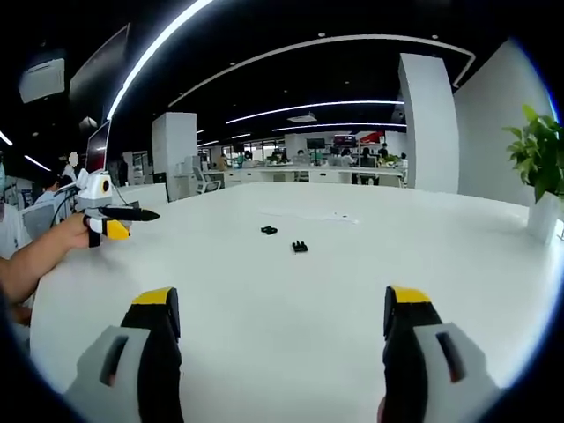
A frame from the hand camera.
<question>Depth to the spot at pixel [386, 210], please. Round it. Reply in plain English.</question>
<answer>The spot at pixel [386, 210] is at a depth of 43cm.</answer>
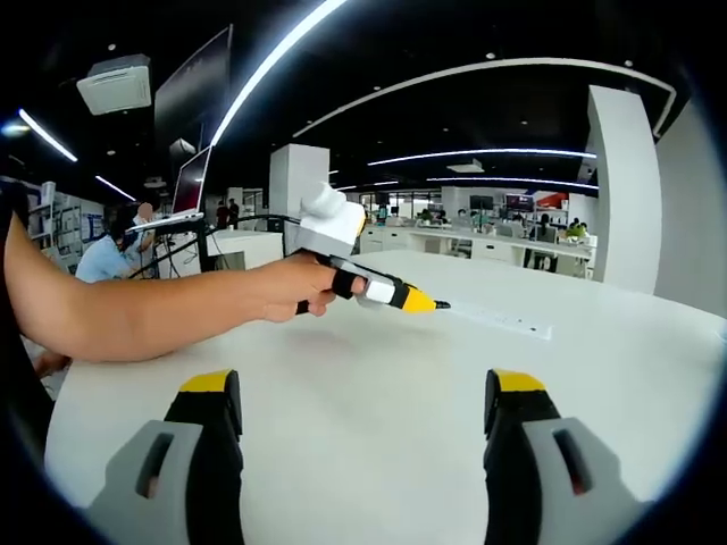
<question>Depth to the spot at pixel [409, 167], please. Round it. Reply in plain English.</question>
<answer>The spot at pixel [409, 167] is at a depth of 471cm.</answer>
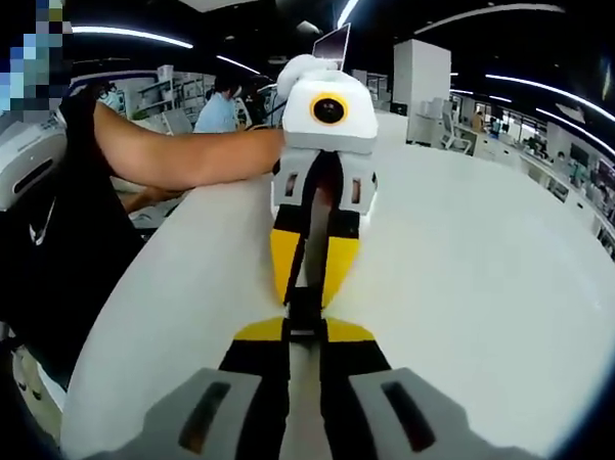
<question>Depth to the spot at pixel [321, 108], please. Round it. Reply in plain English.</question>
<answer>The spot at pixel [321, 108] is at a depth of 14cm.</answer>
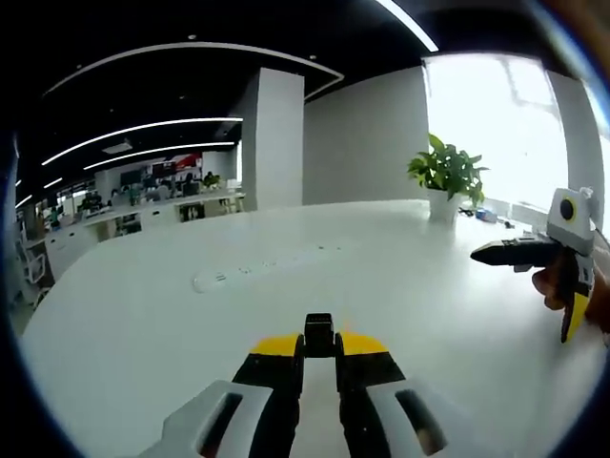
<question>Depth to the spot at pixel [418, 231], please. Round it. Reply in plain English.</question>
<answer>The spot at pixel [418, 231] is at a depth of 55cm.</answer>
